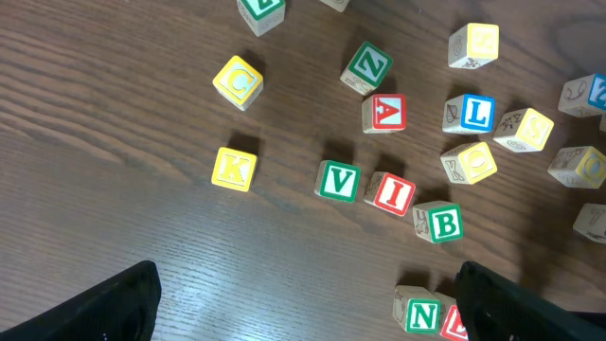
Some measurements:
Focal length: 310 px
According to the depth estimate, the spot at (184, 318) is 10.5 inches from the camera.
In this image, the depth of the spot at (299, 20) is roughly 10.9 inches.
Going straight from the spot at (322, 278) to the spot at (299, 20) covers 9.3 inches.
